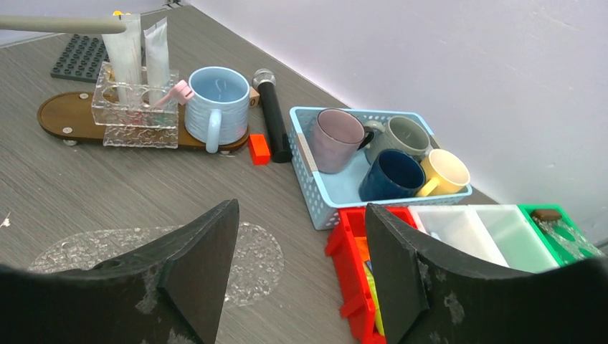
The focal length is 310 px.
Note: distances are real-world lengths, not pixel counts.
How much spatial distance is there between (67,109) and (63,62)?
147mm

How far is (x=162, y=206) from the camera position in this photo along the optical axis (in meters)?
0.439

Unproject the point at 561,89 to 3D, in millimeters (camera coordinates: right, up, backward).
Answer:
(453, 148, -542)

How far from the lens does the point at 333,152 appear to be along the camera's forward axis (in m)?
0.525

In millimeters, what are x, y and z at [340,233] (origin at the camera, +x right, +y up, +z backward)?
(48, -83, -426)

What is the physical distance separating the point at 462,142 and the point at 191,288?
2.311 feet

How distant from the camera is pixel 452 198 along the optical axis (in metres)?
0.524

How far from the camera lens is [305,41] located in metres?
0.735

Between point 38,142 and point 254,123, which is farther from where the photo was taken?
point 254,123

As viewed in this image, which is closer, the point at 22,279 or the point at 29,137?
the point at 22,279

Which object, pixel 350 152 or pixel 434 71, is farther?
pixel 434 71

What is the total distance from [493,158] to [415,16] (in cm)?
33.7

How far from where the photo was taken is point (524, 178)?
0.650 meters

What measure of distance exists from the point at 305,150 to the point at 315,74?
0.355 m

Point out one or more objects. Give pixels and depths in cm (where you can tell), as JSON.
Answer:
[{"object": "black microphone", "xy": [272, 122], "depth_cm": 57.7}, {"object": "pale blue mug", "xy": [219, 104], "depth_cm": 44.4}, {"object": "brown wooden tray", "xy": [57, 118], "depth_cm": 44.8}, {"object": "clear glass holder", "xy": [136, 115]}]

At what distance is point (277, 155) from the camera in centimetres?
54.1

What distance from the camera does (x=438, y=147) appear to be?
0.598 m

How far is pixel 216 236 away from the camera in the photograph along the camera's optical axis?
11.6cm
